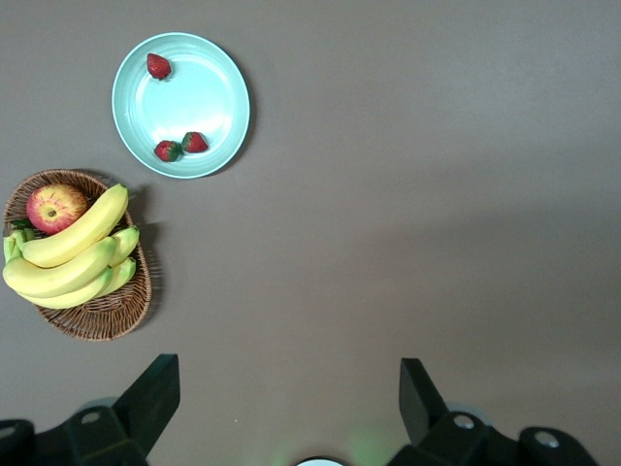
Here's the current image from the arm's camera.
Is the pale mint-green glossy plate seen at column 204, row 99 thinner than 300 millimetres in width? Reply YES or NO.
=> YES.
Hey, how would you shift the small red strawberry seen at column 169, row 149 so it ends up where the pale mint-green glossy plate seen at column 204, row 99 is? Use the camera's left/right, up/down and forward/back. In mm, please.
=> Right by 49 millimetres, up by 75 millimetres, forward by 5 millimetres.
